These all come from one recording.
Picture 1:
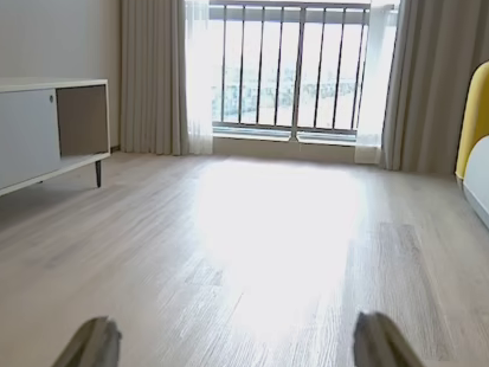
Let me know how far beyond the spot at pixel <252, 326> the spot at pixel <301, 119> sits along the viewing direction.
2.60 metres

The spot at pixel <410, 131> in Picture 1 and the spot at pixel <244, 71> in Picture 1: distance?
1.16 metres

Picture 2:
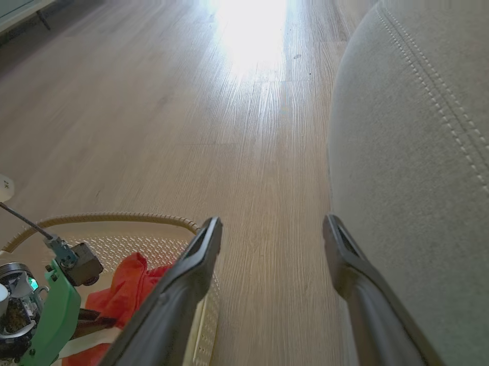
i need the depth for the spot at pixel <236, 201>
0.54 metres

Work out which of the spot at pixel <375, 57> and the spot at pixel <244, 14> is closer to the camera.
the spot at pixel <375, 57>

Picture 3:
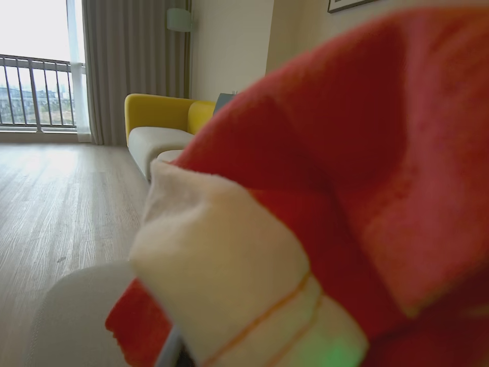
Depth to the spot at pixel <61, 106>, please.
3.16 metres

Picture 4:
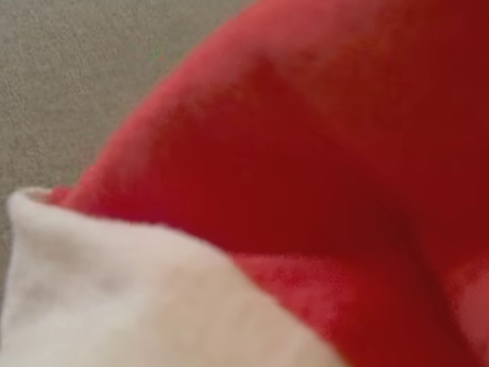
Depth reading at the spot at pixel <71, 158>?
0.19 metres

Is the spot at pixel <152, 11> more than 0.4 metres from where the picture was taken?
no

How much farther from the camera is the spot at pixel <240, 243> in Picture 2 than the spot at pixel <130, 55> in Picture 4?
0.25 metres

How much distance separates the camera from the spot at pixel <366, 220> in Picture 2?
0.21 metres

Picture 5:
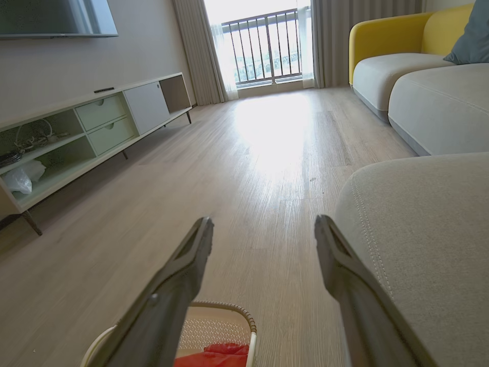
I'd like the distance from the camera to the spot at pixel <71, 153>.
1.58 metres

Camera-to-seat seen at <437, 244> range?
0.28 metres

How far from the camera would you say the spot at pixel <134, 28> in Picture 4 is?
0.24 metres

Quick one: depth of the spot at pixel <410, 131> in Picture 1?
3.76 metres

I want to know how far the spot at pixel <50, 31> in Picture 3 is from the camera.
2.89 metres

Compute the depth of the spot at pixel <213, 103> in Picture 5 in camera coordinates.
3.81 metres

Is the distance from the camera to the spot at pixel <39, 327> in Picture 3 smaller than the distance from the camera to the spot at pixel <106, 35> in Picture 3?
yes

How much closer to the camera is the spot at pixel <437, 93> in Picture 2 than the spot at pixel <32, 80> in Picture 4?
0.05 metres

